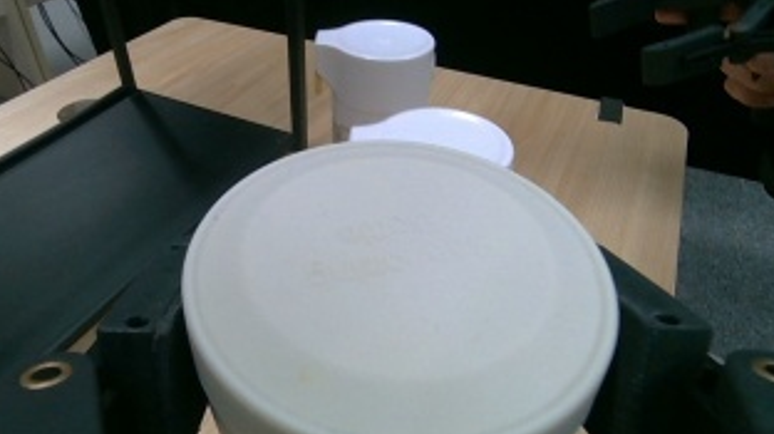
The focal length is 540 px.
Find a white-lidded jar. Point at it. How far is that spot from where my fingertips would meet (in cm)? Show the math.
Where the fingertips would meet: at (369, 266), depth ≈ 11.2 cm
White-lidded jar: at (398, 291), depth ≈ 6.9 cm
Ahead = object depth - fingertip depth = 6.9 - 11.2 = -4.3 cm
Right of the fingertips ≈ 0.0 cm
Down from the fingertips ≈ 0.1 cm
Straight-line distance = √(ahead² + right² + down²) = √((-4.3)² + 0.0² + 0.1²) = 4.3 cm
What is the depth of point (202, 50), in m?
0.638
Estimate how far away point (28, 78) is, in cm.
160.0
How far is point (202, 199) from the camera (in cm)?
39.8
